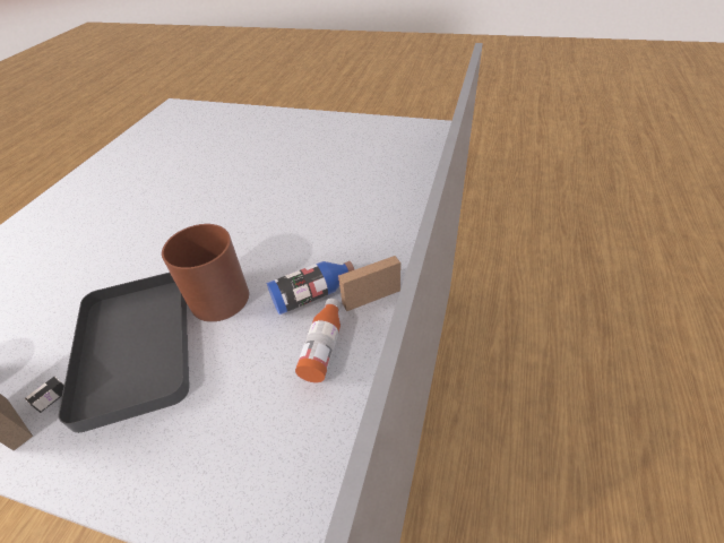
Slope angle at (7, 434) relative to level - 90 deg
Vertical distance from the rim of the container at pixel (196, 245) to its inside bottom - 15 cm
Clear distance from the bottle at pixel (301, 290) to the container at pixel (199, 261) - 5 cm
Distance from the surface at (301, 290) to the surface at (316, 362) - 17 cm
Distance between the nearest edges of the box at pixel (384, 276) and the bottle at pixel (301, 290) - 2 cm
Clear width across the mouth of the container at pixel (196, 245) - 12 cm
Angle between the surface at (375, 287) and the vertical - 0 deg
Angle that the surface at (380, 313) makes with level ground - 0 deg
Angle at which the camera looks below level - 45 deg
